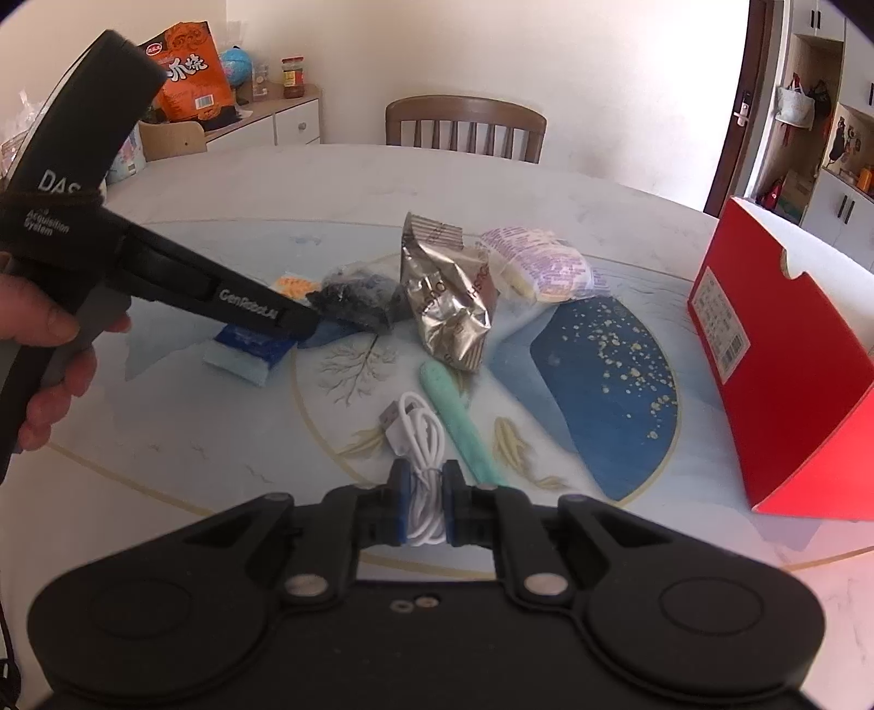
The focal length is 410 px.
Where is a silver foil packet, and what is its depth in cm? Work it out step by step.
Pixel: (447, 282)
Opposite edges: (401, 284), (495, 304)
Apparent size = √((495 − 401)² + (304 − 284)²) = 96 px
Physical size ≈ 5.6 cm
Distance from the camera = focal length × physical size ÷ apparent size = 410 × 5.6 ÷ 96 = 23.9 cm
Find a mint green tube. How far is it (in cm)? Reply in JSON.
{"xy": [435, 378], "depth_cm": 21.5}
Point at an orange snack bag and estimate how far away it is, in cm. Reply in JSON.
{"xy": [195, 92], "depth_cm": 56.8}
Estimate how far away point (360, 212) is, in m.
0.381
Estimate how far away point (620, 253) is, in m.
0.360
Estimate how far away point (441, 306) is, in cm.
22.6
